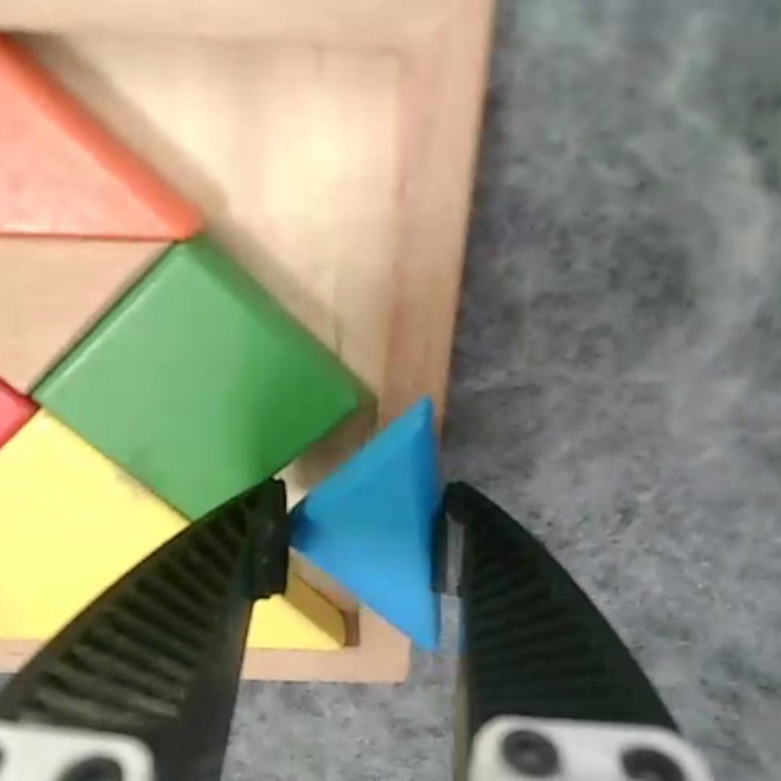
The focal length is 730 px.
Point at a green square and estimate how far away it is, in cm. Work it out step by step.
Position in the image: (199, 383)
Endpoints: (112, 307), (280, 469)
Size in the image = √((280 - 112)² + (469 - 307)²) = 233 px
Physical size ≈ 3.6 cm
Distance from the camera = focal length · physical size / size in the image = 730 · 3.6 / 233 = 11.3 cm
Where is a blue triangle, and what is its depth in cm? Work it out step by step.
Position in the image: (378, 490)
Endpoints: (294, 520), (437, 524)
Size in the image = √((437 - 294)² + (524 - 520)²) = 143 px
Physical size ≈ 2.3 cm
Distance from the camera = focal length · physical size / size in the image = 730 · 2.3 / 143 = 11.7 cm
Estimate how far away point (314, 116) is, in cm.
10.0
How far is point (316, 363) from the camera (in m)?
0.111
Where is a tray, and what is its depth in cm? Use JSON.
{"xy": [443, 212], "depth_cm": 10.1}
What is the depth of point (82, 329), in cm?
10.8
